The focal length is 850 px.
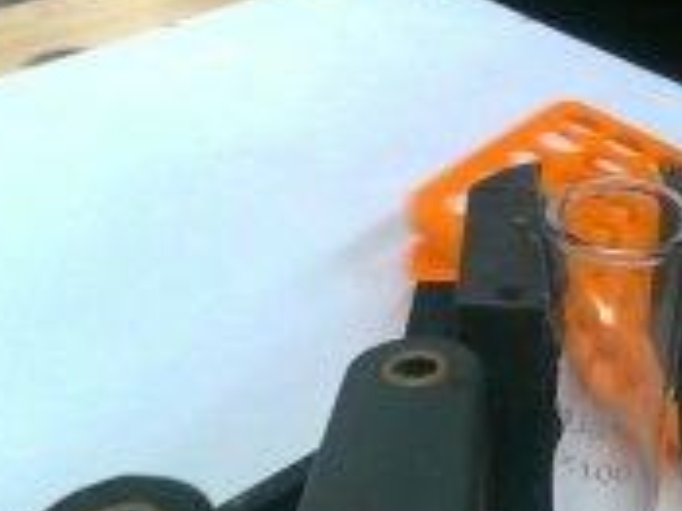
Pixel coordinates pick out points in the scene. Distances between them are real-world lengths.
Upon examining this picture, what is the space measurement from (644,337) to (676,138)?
411 millimetres

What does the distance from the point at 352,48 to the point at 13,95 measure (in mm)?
180

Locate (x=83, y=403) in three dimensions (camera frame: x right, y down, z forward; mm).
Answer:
(-81, 48, 300)

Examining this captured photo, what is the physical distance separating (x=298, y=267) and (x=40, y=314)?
0.094 metres

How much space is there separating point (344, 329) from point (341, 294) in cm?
1.9

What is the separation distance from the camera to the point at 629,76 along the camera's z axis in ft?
1.672

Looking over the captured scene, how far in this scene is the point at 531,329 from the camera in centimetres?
7.9

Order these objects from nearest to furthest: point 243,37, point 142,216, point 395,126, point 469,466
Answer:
point 469,466
point 142,216
point 395,126
point 243,37

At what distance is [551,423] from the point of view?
8.4cm

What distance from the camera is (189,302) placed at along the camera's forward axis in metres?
0.340

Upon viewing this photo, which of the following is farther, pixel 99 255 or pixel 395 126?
pixel 395 126

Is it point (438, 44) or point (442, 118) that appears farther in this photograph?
point (438, 44)

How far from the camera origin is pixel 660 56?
44.25 inches

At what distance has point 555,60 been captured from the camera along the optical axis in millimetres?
518

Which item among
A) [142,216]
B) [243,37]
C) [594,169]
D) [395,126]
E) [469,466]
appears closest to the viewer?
[469,466]

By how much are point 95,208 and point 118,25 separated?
8.16 inches

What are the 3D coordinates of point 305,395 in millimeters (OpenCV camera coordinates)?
(-11, 49, 306)

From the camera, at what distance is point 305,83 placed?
47.1cm

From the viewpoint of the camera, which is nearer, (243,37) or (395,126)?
(395,126)

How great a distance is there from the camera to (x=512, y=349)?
0.080 m

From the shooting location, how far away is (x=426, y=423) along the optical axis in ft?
0.220

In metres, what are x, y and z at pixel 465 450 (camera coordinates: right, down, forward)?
(0.009, 0.015, 0.064)
